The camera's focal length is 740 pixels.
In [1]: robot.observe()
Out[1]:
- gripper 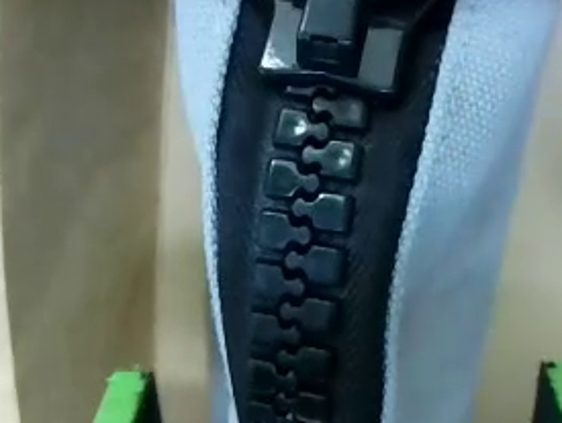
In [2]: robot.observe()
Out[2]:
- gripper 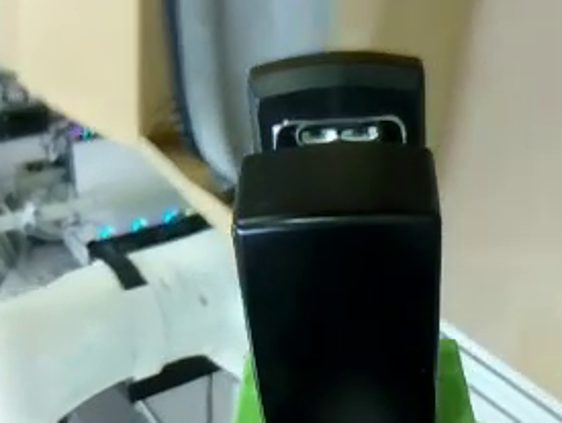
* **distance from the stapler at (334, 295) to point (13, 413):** 0.509 metres
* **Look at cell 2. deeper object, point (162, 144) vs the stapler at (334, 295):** point (162, 144)
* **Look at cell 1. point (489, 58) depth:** 0.113 metres
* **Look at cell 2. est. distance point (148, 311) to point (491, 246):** 0.364 metres
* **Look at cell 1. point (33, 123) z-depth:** 0.144 metres
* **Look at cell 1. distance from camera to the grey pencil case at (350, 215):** 0.113 metres
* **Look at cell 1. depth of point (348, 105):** 0.112 metres
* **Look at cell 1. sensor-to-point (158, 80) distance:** 0.201 metres
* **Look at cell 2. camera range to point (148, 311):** 0.645 metres
